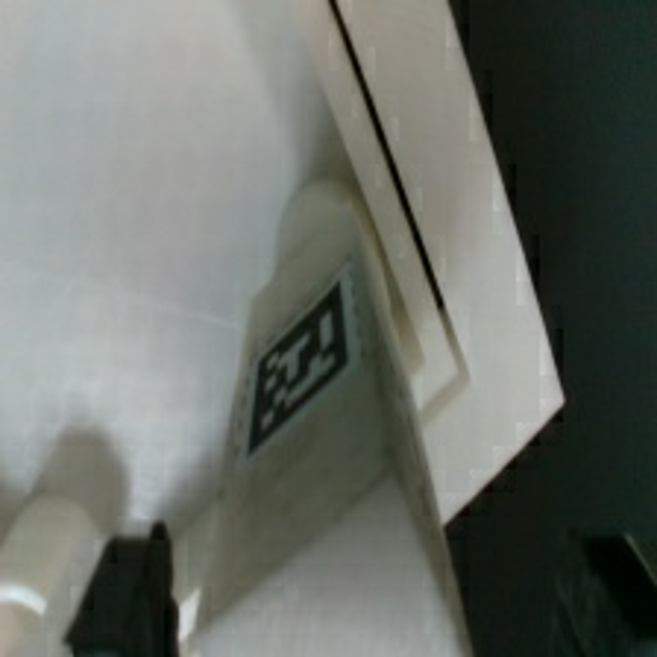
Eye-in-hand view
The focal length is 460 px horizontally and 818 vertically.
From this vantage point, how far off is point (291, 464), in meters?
About 0.073 meters.
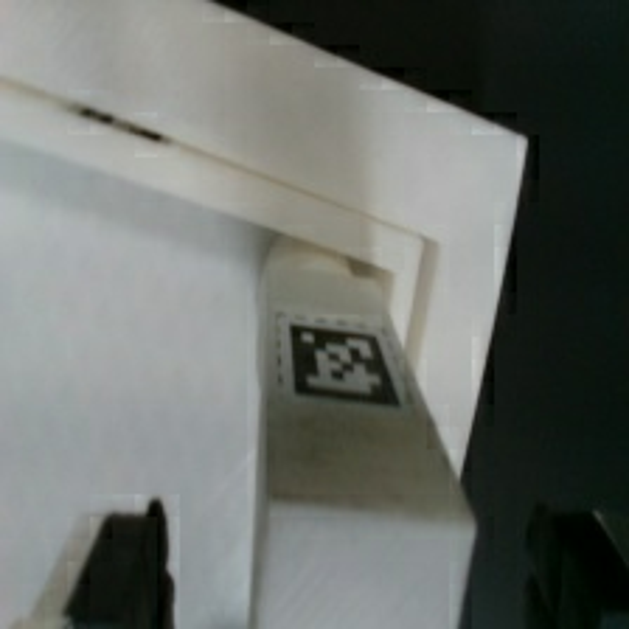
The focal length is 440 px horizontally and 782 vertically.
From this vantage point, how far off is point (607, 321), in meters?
About 0.163 meters.
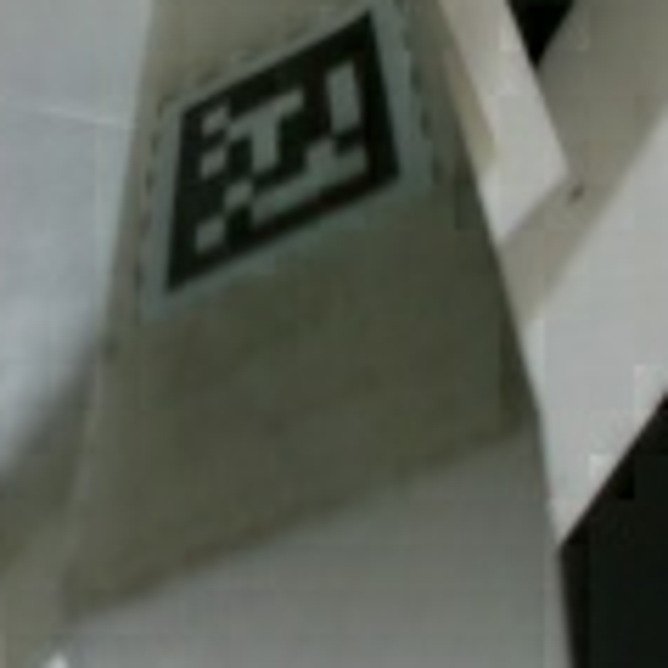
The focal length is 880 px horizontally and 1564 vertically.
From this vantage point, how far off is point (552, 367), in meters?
About 0.128 meters.
